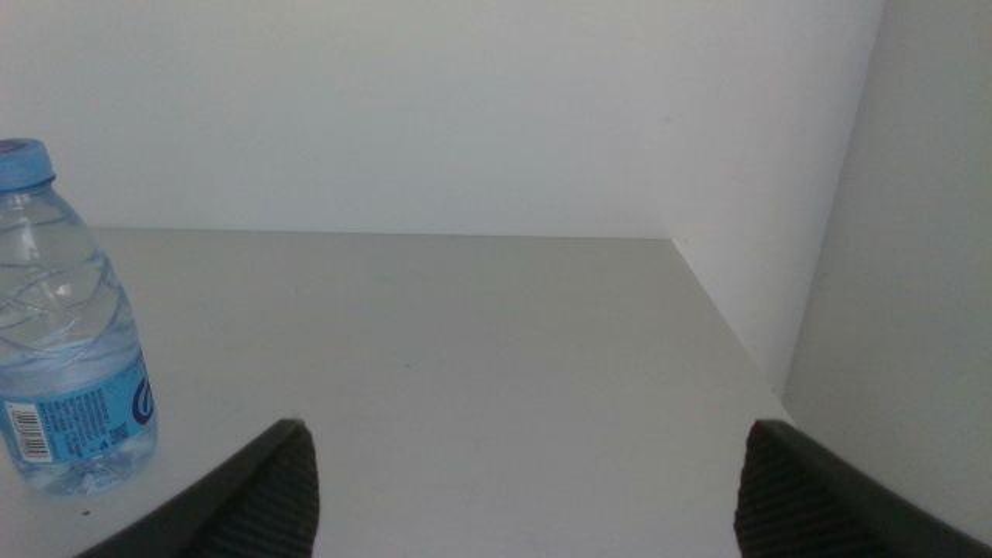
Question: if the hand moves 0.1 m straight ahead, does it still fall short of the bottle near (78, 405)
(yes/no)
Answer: yes

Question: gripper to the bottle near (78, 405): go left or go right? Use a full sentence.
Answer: The bottle near (78, 405) lies to the gripper's left.

